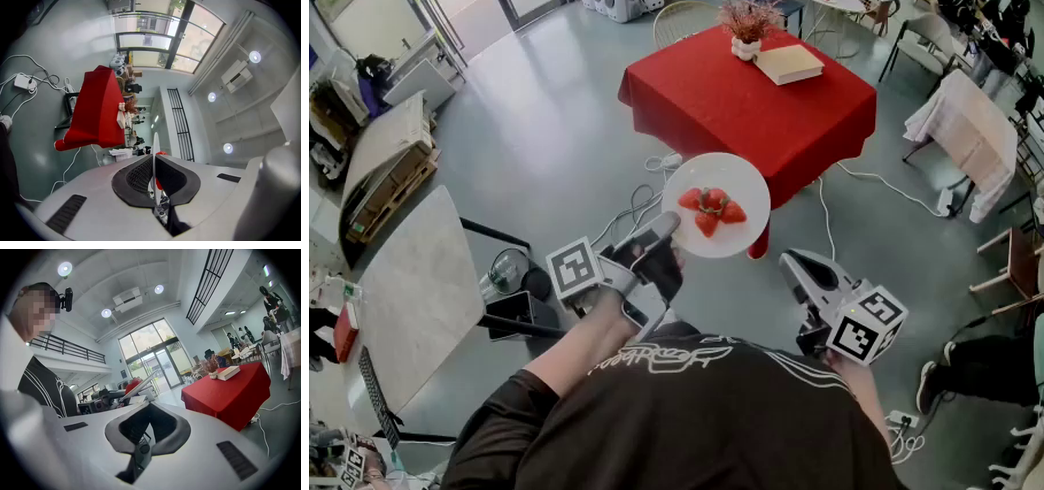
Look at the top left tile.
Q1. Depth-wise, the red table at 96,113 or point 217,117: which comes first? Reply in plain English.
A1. The red table at 96,113, it seems.

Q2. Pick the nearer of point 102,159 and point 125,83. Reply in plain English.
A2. Closer: point 102,159

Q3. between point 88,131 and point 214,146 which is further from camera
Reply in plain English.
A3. Farther: point 214,146

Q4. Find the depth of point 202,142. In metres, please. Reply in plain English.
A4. That's 3.64m.

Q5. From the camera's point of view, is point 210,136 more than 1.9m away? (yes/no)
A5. yes

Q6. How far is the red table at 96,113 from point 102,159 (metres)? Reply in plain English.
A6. ~1.61m

